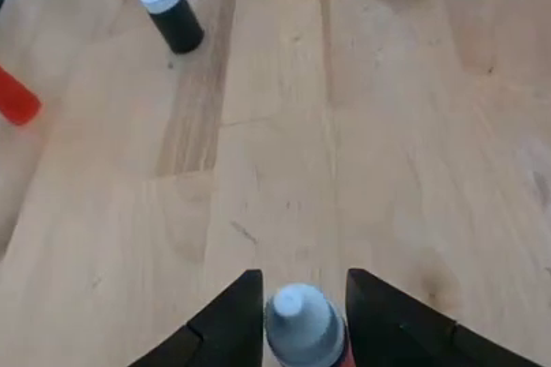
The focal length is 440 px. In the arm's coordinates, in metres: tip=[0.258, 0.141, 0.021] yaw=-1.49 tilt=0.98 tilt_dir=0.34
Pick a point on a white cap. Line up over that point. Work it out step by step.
White cap: pixel (304, 325)
Spot straight below the gripper: (328, 318)
Gap right in the image: about 0.002 m
Gap up in the image: about -0.013 m
Image right, in the arm's axes = (cos(yaw), sin(yaw)) = (cos(-1.49), sin(-1.49)) = (0.081, -0.997)
Image up, in the arm's axes = (-sin(yaw), cos(yaw)) = (0.997, 0.081)
Move = gap right * image right + gap up * image up = 0.002 * (0.081, -0.997) + (-0.013) * (0.997, 0.081) = (-0.013, -0.003) m
Target = tip + move = (0.258, 0.141) + (-0.013, -0.003) = (0.245, 0.138) m
Distance to move = sqrt((-0.013)^2 + (-0.003)^2) = 0.013 m
Lined up to begin with (within 0.02 m)? 0.013 < 0.02, so yes
